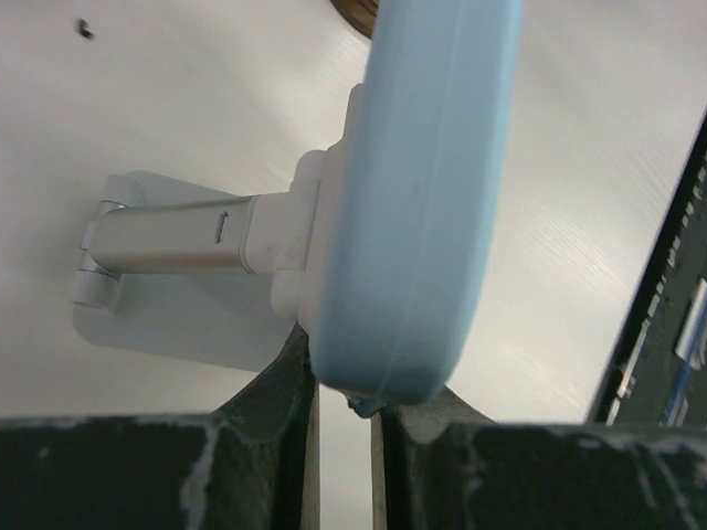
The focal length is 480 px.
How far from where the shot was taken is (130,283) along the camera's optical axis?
19.5cm

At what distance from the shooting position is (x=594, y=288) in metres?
0.326

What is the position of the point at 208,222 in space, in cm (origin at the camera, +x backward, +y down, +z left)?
(-13.4, -1.2, 4.1)

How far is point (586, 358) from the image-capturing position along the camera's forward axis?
0.322 metres

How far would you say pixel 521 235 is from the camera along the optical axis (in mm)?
294

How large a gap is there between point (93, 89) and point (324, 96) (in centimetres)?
10.1

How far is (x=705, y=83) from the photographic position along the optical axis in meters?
0.389

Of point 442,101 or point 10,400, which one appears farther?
point 10,400

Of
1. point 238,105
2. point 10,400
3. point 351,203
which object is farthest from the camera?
point 238,105

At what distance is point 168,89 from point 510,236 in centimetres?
20.3

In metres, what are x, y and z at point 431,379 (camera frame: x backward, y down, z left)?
(-0.071, 0.017, -0.012)

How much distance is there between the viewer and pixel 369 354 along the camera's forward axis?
6.9 centimetres

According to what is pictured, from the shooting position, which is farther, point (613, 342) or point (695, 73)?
point (695, 73)

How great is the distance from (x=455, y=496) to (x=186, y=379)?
0.618 ft

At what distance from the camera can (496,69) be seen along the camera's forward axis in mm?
72

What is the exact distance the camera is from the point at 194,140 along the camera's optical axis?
206 mm

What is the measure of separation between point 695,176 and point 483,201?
411 millimetres
